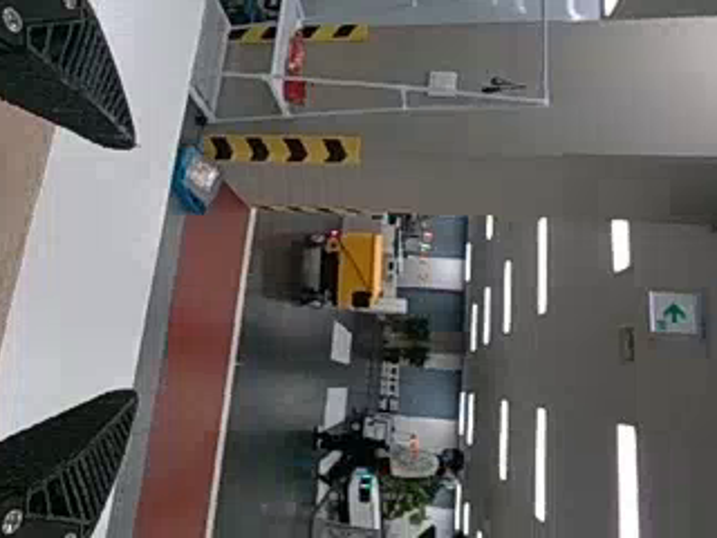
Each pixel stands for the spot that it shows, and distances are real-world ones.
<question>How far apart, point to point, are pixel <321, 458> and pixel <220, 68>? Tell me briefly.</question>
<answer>It comes to 5.30 m.</answer>
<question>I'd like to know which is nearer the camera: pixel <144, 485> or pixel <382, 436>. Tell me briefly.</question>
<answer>Pixel <144, 485> is closest.</answer>
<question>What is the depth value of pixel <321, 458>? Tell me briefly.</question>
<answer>The camera is 6.36 m from pixel <321, 458>.</answer>
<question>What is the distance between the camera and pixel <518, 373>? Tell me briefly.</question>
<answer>The camera is 7.43 m from pixel <518, 373>.</answer>
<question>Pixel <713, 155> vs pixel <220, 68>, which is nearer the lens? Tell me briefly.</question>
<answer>Pixel <713, 155> is the nearer one.</answer>
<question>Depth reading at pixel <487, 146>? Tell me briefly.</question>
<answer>Approximately 2.16 m.</answer>
